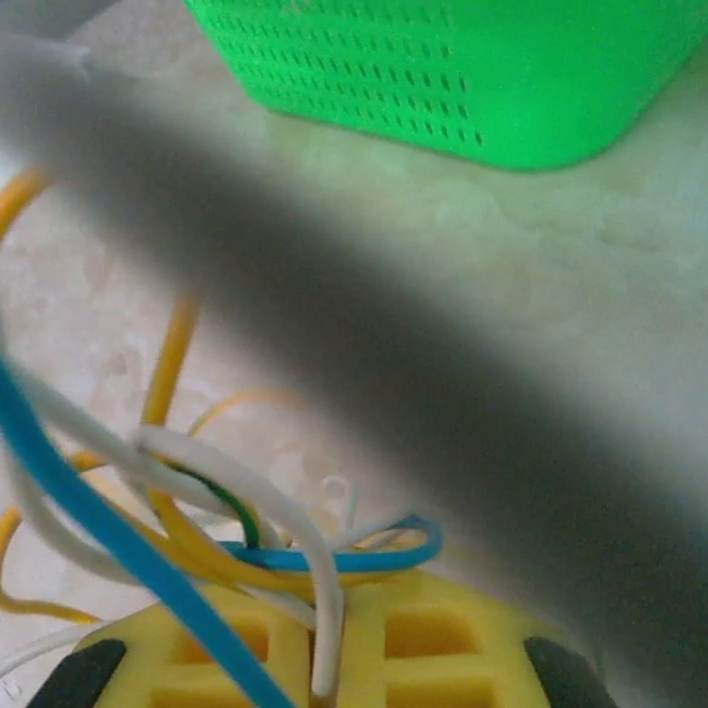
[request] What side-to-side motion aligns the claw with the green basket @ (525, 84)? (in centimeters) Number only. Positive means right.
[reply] +6.4
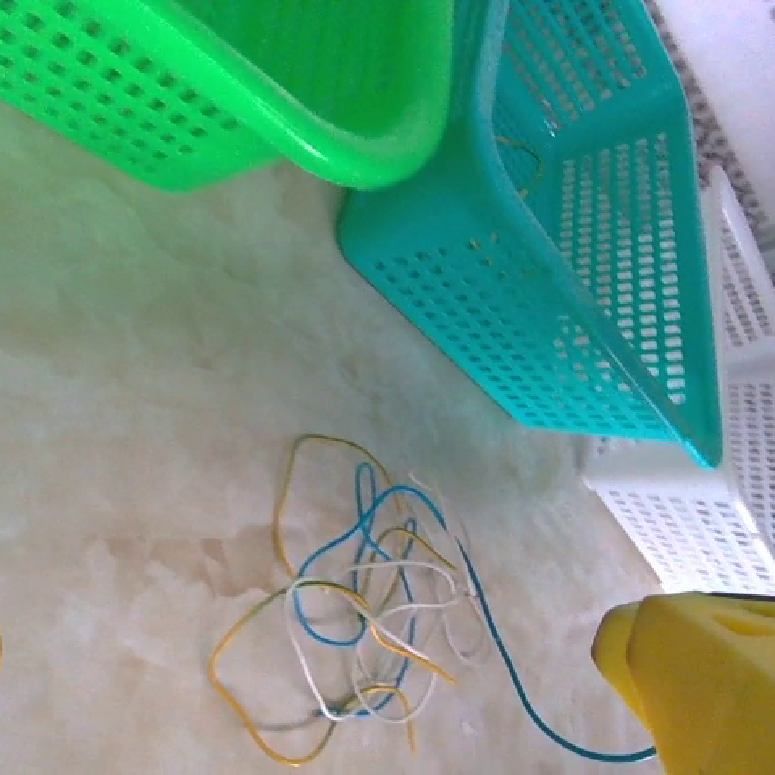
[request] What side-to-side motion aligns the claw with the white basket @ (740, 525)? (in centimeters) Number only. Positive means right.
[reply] +26.3
